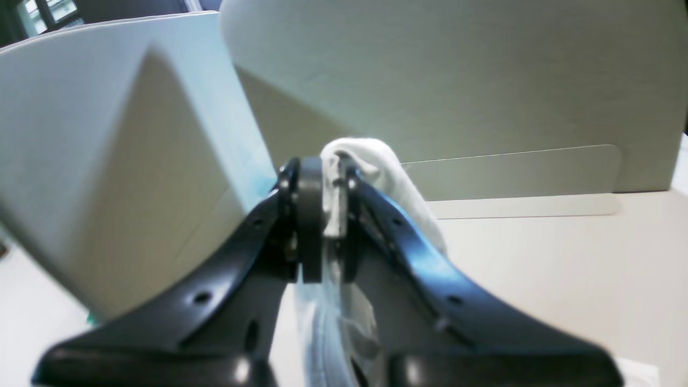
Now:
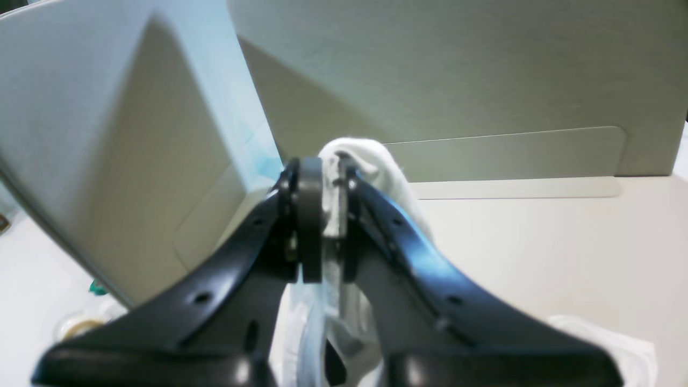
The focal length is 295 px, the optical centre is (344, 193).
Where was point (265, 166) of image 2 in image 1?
[264, 187]
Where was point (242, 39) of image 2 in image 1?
[238, 67]
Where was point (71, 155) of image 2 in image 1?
[68, 189]
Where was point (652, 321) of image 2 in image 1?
[658, 346]
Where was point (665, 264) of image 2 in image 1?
[669, 284]
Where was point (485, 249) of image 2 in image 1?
[485, 270]
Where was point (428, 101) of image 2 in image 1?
[423, 123]
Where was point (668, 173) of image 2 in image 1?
[667, 188]
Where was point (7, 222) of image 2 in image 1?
[5, 249]
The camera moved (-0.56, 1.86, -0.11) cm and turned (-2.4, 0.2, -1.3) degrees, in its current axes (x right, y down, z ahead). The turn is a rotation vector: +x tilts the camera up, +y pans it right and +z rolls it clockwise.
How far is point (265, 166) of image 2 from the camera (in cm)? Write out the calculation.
Same point in image 1: (264, 187)
Lens distortion: small
With the camera's turn undone = (264, 187) rotated by (2.4, -0.2, 1.3) degrees = (263, 173)
Parallax in y = 173 - 166 = 7 px, too small to triangulate
Depth by eye ≈ 75.4 cm
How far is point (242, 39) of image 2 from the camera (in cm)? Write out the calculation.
Same point in image 1: (238, 67)
Lens distortion: small
With the camera's turn undone = (238, 67) rotated by (2.4, -0.2, 1.3) degrees = (238, 49)
Parallax in y = 49 - 39 = 10 px
Pixels from centre = 49 - 193 = -144 px
Depth = (focal length · move down - pixels from centre · move ahead) / parallax = (295 · 1.86 - (-144) · (-0.11)) / 10 = (548.7 - 15.84) / 10 = 532.86 / 10 = 53.3 cm
